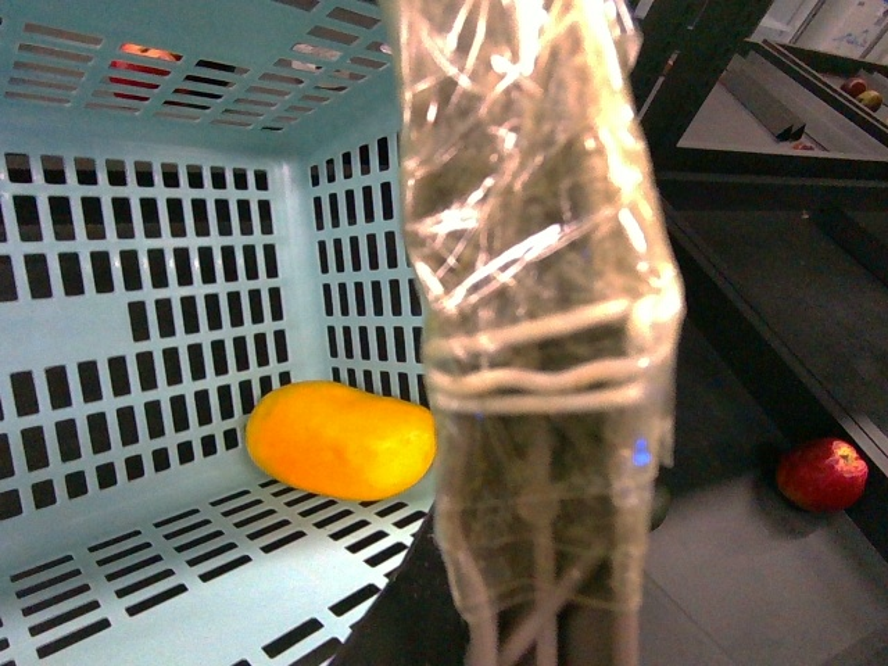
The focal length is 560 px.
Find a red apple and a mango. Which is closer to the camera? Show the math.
Red apple: pixel (822, 473), depth: about 64.2 cm
Mango: pixel (339, 437), depth: about 28.4 cm
Comparison: 28.4 < 64.2
Answer: mango
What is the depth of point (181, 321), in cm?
30.3
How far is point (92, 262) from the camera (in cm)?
27.4
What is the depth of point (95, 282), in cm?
27.5
